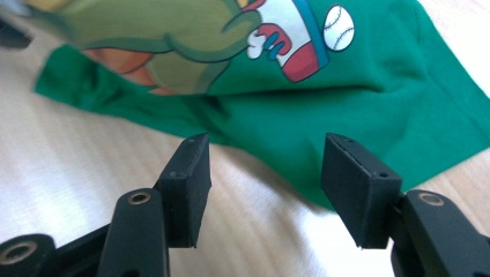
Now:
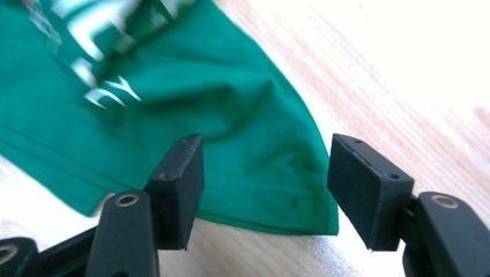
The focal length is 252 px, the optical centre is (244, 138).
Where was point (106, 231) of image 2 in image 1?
on the gripper
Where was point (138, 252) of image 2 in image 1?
on the gripper
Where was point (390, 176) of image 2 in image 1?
on the gripper
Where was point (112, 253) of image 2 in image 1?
on the gripper
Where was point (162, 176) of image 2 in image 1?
on the gripper
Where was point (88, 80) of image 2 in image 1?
hidden
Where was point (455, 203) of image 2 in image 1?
on the gripper
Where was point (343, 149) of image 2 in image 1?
on the gripper
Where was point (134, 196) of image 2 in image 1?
on the gripper
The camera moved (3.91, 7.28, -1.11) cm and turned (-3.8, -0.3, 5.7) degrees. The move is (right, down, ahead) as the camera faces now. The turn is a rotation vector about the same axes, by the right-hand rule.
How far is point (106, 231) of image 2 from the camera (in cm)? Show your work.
Same point in image 1: it moves with the camera, so can't triangulate
Depth ≈ 5.6 cm
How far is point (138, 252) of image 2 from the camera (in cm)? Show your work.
Same point in image 1: it moves with the camera, so can't triangulate
Depth ≈ 5.1 cm
